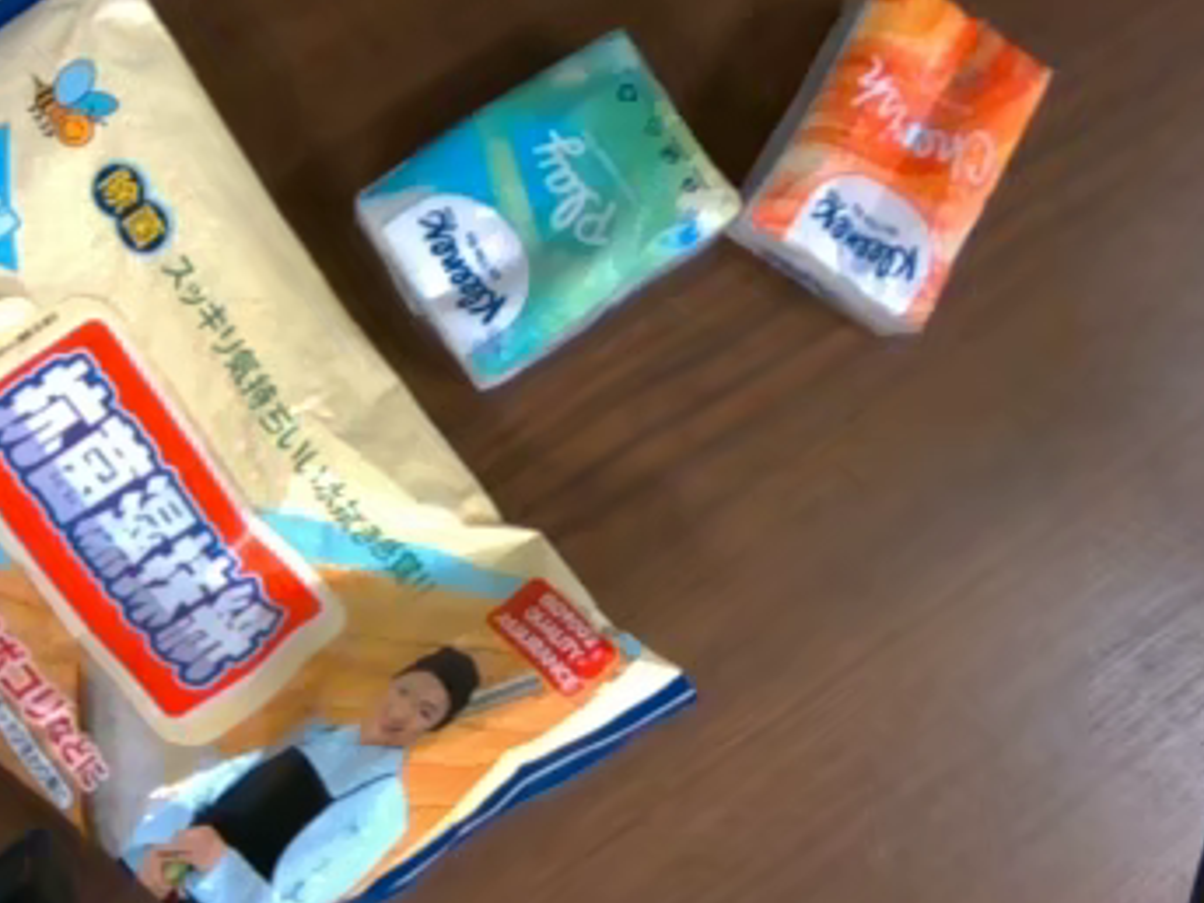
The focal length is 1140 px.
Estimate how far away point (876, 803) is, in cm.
30.2
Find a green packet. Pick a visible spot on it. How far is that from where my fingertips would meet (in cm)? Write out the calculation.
Where the fingertips would meet: pixel (629, 884), depth ≈ 9.5 cm
Green packet: pixel (565, 194), depth ≈ 26.2 cm
Forward = object depth - fingertip depth = 26.2 - 9.5 = 16.7 cm
Right of the fingertips ≈ -1.6 cm
Down from the fingertips ≈ -10.0 cm
Straight-line distance = √(forward² + right² + down²) = √(16.7² + (-1.6)² + (-10.0)²) = 19.5 cm
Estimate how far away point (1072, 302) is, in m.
0.308
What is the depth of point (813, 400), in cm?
29.8
